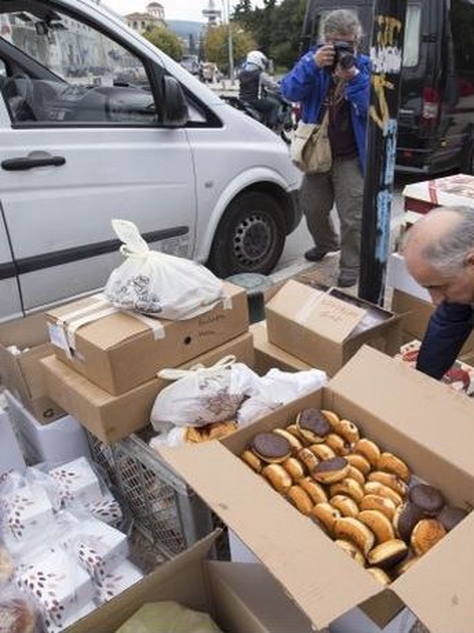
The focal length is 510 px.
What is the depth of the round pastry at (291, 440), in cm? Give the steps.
Opposite edges: (277, 428), (300, 449)
Actual size ~ 10.6 cm
Apparent size = sqrt((300 - 277)**2 + (449 - 428)**2) = 31 px
Depth = focal length * actual size / apparent size = 510 * 10.6 / 31 = 174.4 cm
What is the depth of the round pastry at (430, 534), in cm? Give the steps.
Opposite edges: (411, 551), (441, 522)
Actual size ~ 11.3 cm
Apparent size = sqrt((441 - 411)**2 + (551 - 522)**2) = 42 px
Depth = focal length * actual size / apparent size = 510 * 11.3 / 42 = 137.2 cm
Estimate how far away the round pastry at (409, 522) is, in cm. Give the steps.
Opposite edges: (416, 506), (397, 537)
Actual size ~ 10.4 cm
Apparent size = sqrt((416 - 397)**2 + (537 - 506)**2) = 36 px
Depth = focal length * actual size / apparent size = 510 * 10.4 / 36 = 147.3 cm
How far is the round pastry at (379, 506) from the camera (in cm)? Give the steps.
Opposite edges: (361, 498), (398, 511)
Actual size ~ 11.3 cm
Apparent size = sqrt((398 - 361)**2 + (511 - 498)**2) = 39 px
Depth = focal length * actual size / apparent size = 510 * 11.3 / 39 = 147.8 cm
